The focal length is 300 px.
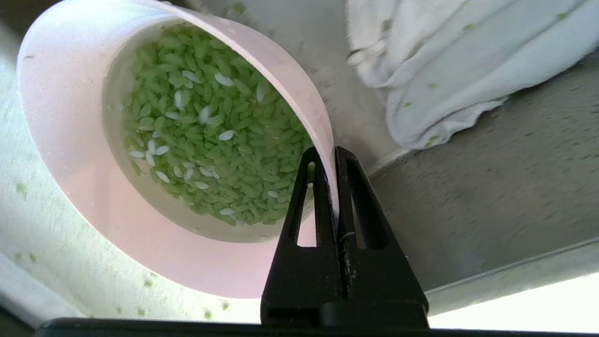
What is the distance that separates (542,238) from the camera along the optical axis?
20.1cm

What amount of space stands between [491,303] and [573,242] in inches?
2.55

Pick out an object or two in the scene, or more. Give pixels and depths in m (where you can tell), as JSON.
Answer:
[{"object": "bowl", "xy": [93, 187]}, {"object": "crumpled white cloth", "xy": [444, 70], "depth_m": 0.297}]

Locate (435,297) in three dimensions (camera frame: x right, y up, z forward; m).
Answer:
(0.103, -0.099, 0.229)

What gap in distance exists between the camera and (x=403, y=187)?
1.129 ft

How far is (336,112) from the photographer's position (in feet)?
1.22

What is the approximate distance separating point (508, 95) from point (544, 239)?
0.18m

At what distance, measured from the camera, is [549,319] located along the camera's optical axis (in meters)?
0.20

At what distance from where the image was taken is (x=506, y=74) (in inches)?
11.77

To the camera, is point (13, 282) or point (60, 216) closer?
point (60, 216)

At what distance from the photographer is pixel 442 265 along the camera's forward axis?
0.793 ft

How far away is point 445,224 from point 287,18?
263 millimetres

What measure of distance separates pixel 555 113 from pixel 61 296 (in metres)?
0.55

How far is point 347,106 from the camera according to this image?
0.37 metres

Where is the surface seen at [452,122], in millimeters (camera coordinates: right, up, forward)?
(164, 51, 324)

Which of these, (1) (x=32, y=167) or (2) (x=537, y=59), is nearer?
(1) (x=32, y=167)

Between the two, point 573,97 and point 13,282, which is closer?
point 573,97

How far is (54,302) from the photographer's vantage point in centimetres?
34.6
